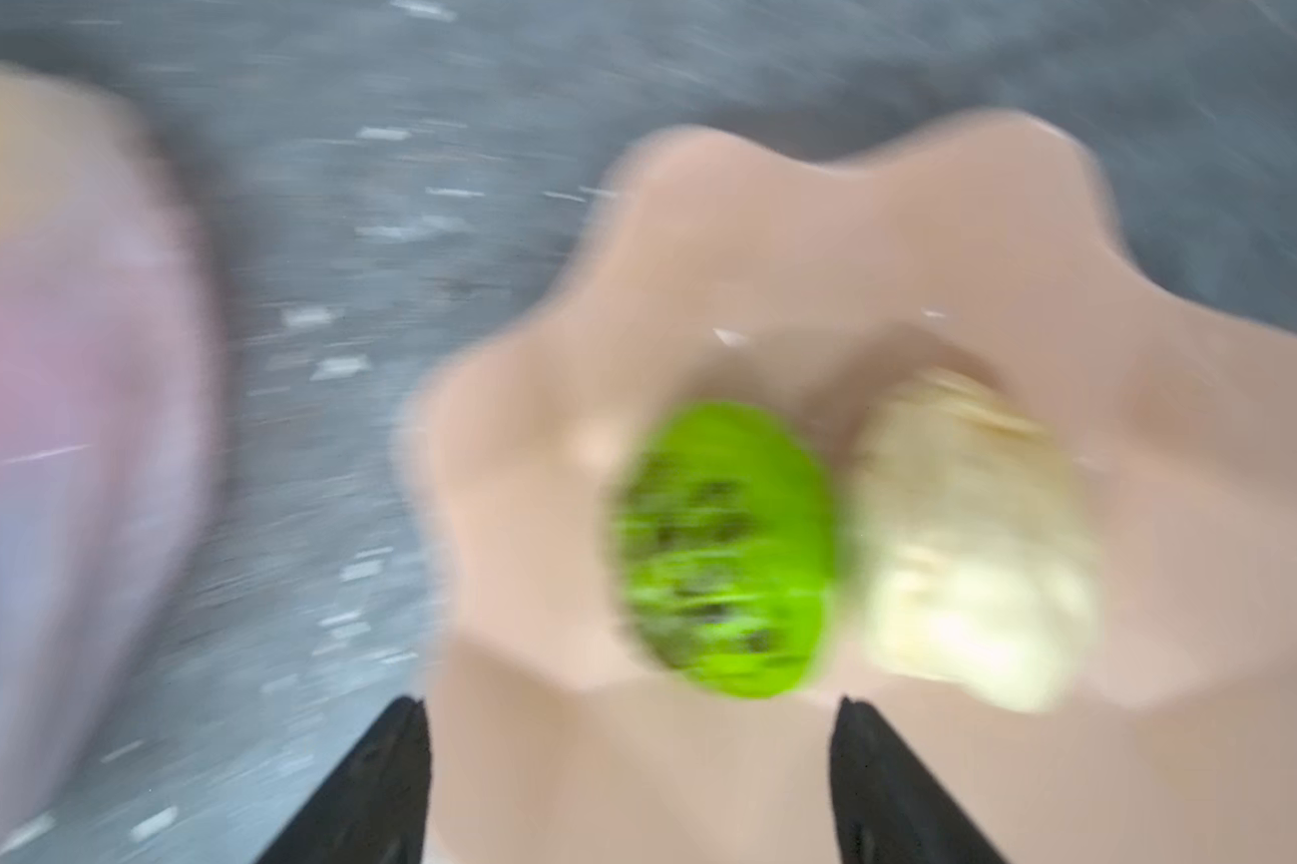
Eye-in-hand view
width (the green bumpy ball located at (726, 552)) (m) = 0.060
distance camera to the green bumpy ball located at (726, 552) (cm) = 16.8
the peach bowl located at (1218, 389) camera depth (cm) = 18.2
